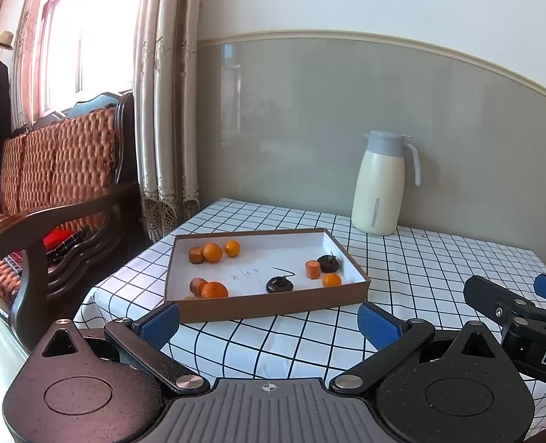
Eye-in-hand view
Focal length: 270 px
Work out whether the cream thermos jug @ (380,191) or the curtain @ (165,133) is the more distant one. -> curtain
How long would a straight line from the shallow brown cardboard box @ (270,307) to the cream thermos jug @ (380,191) be (centimetres)? Number only. -> 41.9
Would the shallow brown cardboard box @ (270,307) be more than 22 centimetres from the camera in this shot? True or false? -> True.
30 centimetres: is point (309,244) farther than that from the camera? True or false? -> True.
Looking from the camera, how much further away is point (425,140) than point (214,351) (centimetres)? Number only. -> 32.6
